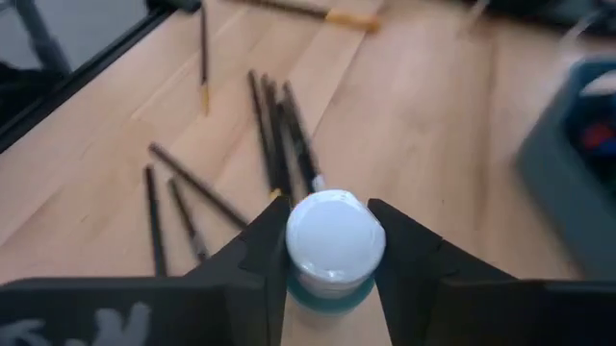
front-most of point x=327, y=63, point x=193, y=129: point x=193, y=129
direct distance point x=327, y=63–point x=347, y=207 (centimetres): 24
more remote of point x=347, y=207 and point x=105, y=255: point x=105, y=255
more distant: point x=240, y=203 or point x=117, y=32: point x=117, y=32
